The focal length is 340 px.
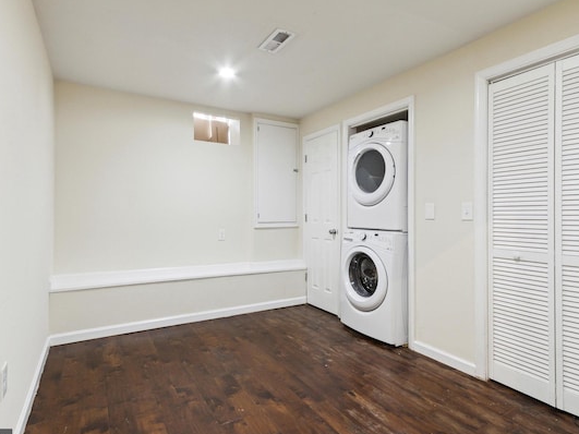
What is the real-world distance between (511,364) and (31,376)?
9.67ft

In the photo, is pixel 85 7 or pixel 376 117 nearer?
pixel 85 7

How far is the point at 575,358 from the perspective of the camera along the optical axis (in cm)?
186

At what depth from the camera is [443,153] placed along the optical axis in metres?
2.55

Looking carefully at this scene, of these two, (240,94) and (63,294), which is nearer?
(63,294)

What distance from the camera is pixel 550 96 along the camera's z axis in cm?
199

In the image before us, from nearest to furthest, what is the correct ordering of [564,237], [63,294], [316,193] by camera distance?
1. [564,237]
2. [63,294]
3. [316,193]

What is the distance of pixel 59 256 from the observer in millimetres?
3129

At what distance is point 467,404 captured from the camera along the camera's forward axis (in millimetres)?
1963

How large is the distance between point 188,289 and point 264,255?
1.12 m

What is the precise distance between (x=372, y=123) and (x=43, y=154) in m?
2.90

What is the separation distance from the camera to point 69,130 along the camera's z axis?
318cm

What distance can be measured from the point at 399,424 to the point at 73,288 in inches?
105

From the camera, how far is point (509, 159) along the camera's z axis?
2.18 m

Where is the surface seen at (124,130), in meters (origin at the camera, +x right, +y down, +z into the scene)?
(-1.69, -0.89, 3.43)

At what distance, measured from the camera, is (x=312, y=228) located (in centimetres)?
407

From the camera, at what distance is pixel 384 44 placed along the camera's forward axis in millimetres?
2401

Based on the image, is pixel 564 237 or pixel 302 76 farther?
pixel 302 76

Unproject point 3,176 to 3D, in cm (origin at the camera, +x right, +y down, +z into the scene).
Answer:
(-115, -16, 134)

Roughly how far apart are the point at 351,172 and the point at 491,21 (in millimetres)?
1561

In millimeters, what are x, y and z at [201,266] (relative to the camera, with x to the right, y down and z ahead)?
(-1016, 570, 3841)

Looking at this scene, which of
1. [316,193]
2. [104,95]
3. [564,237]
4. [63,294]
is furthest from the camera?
[316,193]

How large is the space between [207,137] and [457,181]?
308 cm
